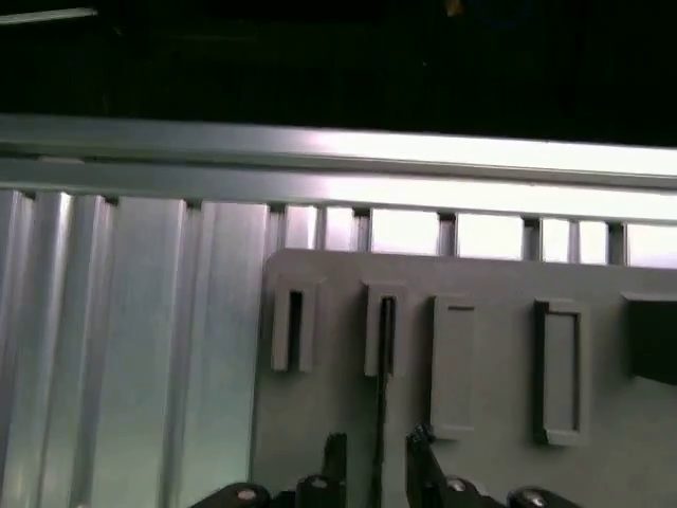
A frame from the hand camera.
Operator: Range to the grey holder at column 487, row 278 in millimeters?
Robot: Looks like 185 millimeters.
Operator: How far does the camera sit from the memory stick at column 383, row 360 in millimeters?
Robot: About 163 millimeters.
Operator: the depth at the surface at column 401, row 177 in millimeters?
Robot: The surface at column 401, row 177 sits about 193 millimeters away.
Operator: Guess how far the surface at column 378, row 256 is from the lens. In millimeters, please.
Robot: The depth is 185 millimeters.
Operator: For this image, determine the depth of the surface at column 199, row 392. In millimeters, please.
Robot: The depth is 186 millimeters.
Operator: Estimate the distance that separates the memory stick at column 383, row 360 and the grey holder at column 487, row 278. In millimeters, please.
Robot: Around 61 millimeters.
Operator: How far back from the lens is the surface at column 675, row 161 in millimeters?
Robot: That's 194 millimeters.
